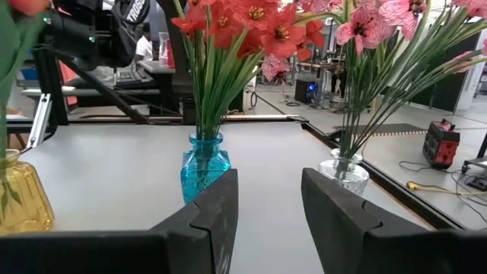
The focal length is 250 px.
Say whether the blue vase at (203, 174) is less than 16 inches from the pincer tips. (Y/N) -> Y.
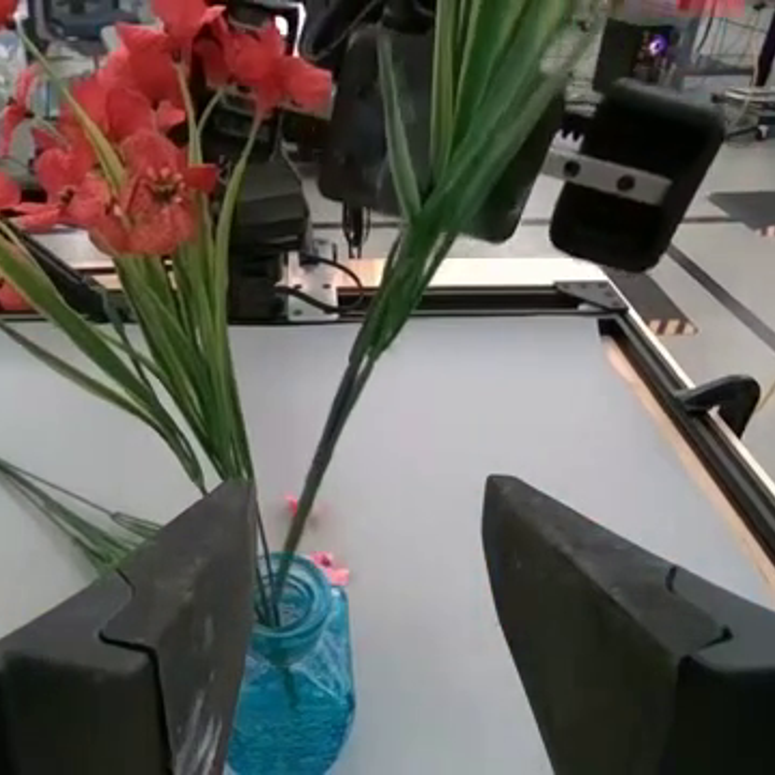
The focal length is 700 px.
Say whether the blue vase at (296, 644) is less than 4 inches from the pincer tips. (Y/N) -> N.
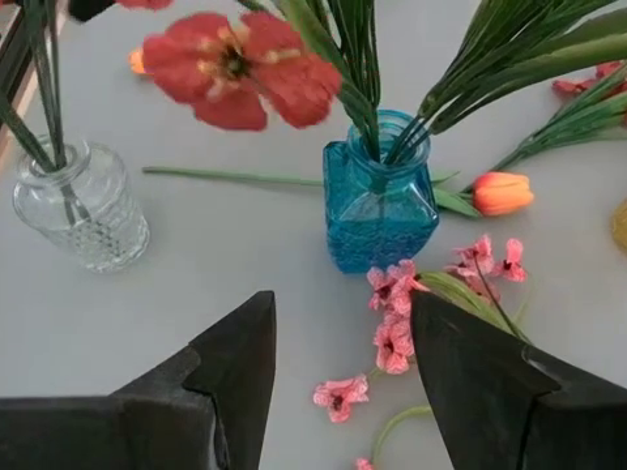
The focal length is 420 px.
Say whether the blue vase at (376, 196) is less than 13 inches from the pincer tips. (Y/N) -> Y.
